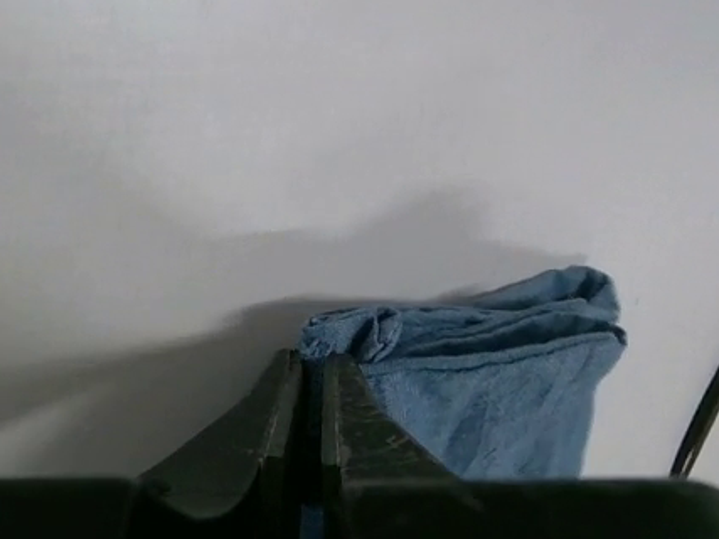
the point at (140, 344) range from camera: 141 mm
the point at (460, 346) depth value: 188 mm
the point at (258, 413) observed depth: 102 mm
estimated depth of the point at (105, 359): 137 mm
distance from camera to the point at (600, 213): 240 mm
